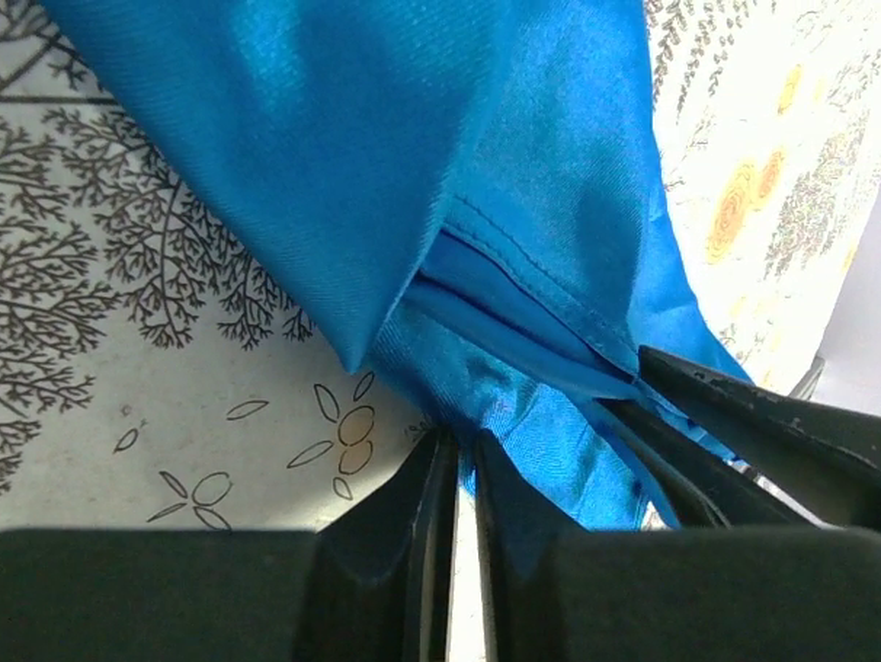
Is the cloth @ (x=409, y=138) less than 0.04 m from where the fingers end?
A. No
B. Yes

A

